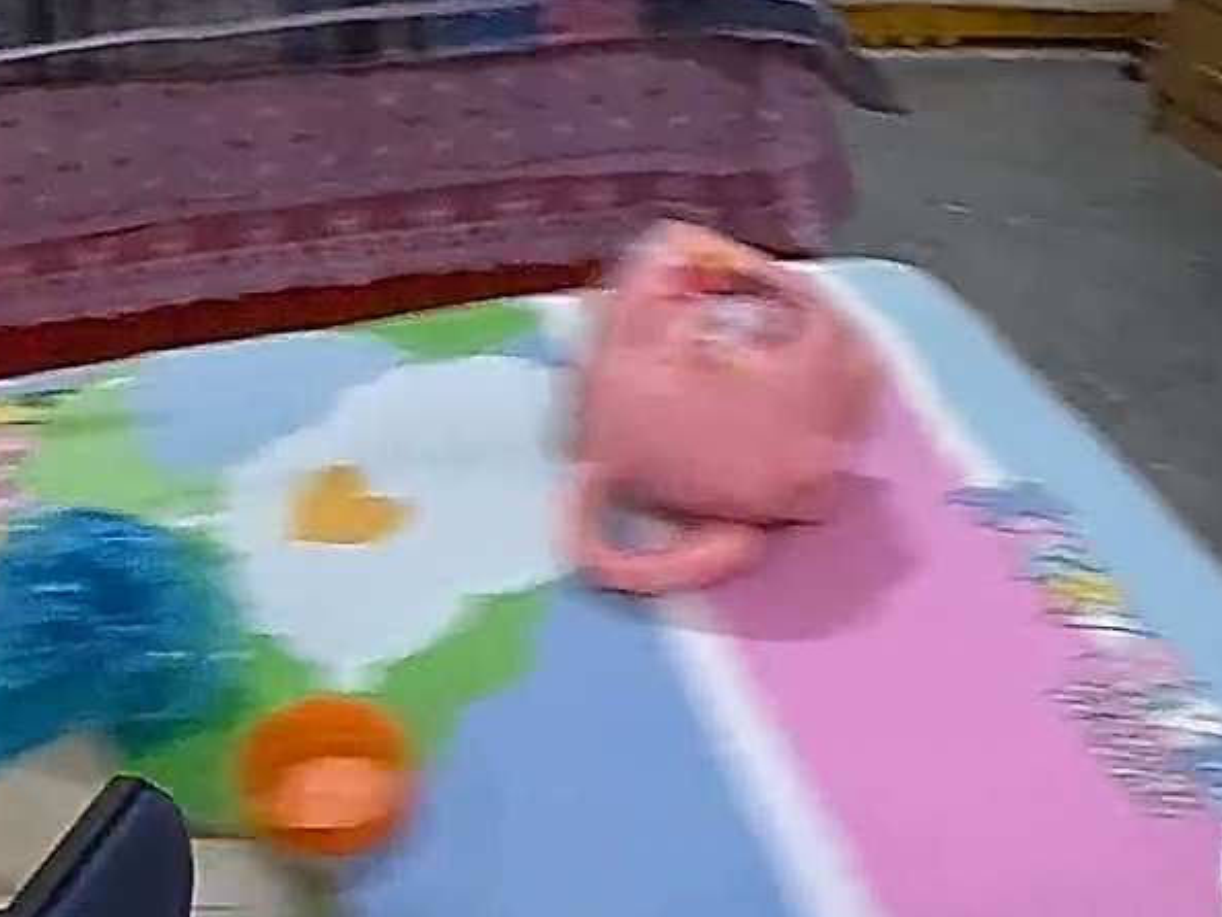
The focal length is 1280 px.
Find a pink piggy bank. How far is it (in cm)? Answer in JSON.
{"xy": [728, 392], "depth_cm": 33.3}
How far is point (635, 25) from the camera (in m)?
1.024
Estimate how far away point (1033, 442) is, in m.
0.408
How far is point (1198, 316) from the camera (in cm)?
159.1
